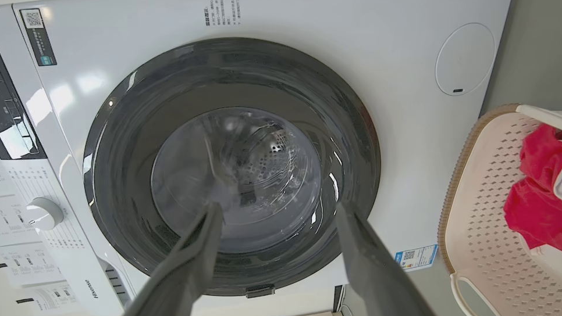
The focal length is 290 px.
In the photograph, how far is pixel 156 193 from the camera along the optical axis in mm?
484

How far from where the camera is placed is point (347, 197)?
51.7cm

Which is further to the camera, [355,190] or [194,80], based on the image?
[355,190]

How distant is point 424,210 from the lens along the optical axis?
1.985 feet

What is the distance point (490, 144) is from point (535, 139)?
2.25 inches

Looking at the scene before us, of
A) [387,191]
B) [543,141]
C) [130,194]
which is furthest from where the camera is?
[387,191]

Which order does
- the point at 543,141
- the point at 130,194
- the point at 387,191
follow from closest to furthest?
1. the point at 543,141
2. the point at 130,194
3. the point at 387,191

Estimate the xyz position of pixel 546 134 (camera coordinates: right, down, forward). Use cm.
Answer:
(31.7, -2.8, 34.1)

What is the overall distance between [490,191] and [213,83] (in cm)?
45.7

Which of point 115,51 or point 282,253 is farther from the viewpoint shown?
point 282,253

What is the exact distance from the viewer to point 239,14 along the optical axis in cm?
38.8

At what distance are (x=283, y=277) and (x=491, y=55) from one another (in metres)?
0.547

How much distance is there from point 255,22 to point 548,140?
387 millimetres

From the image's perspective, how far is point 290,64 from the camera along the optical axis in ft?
1.346

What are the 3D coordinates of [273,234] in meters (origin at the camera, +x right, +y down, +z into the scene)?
(-0.016, 0.158, 0.579)

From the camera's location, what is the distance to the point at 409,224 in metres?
0.615

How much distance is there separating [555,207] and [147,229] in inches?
24.23

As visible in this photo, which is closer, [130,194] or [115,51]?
[115,51]

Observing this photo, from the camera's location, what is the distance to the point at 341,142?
47.7 centimetres

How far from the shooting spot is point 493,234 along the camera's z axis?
1.573ft

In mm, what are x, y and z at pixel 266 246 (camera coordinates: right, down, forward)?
(-29, 183, 578)

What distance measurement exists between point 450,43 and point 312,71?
0.228 m

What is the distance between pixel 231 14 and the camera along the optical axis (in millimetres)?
387
